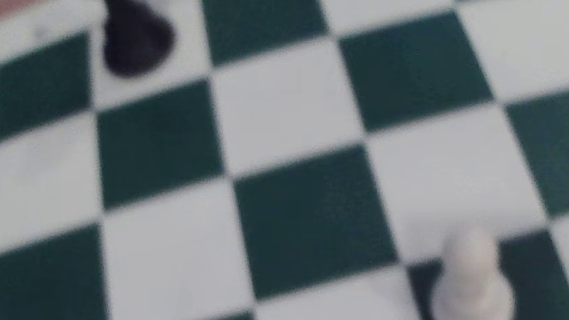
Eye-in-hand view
The spot at [178, 272] lies at roughly 21cm from the camera.
By my estimate, the spot at [329, 50] is 24cm from the camera.
The Euclidean distance from the spot at [21, 153] to the spot at [121, 24] measures 5cm.
Seen from the camera, the spot at [529, 167] lies at a depth of 21cm.
The vector from the spot at [529, 167] to the spot at [178, 272] has a length of 9cm.
Relative to the camera, the spot at [434, 14] sits at a depth of 24cm.
From where the picture was taken, the spot at [21, 153] is about 24cm away.
